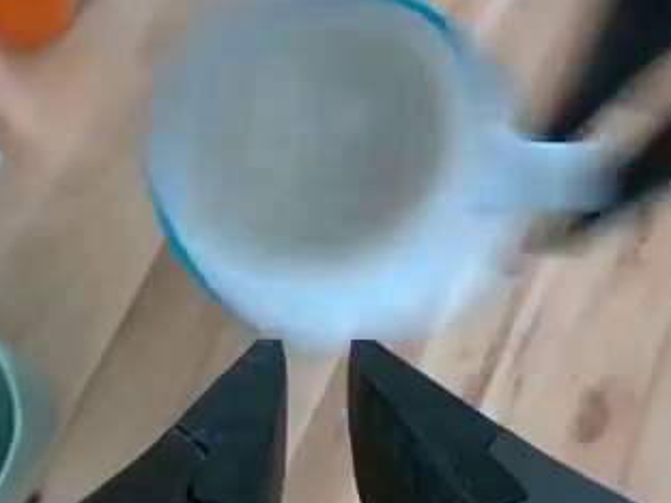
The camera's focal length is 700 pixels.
- Looking at this photo, what's the depth of the point at column 504, row 336, in millimetres? Roughly is fine.
- 437mm
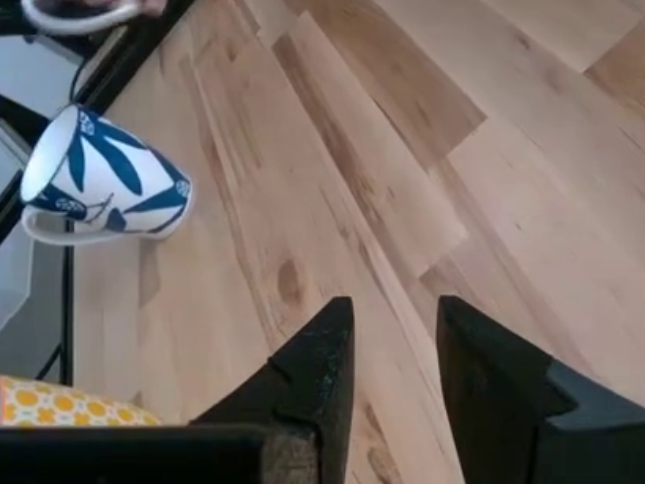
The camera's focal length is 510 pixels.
- Looking at this photo, what's the depth of the point at column 467, row 390, in millimetres? Roughly is fine.
- 82mm
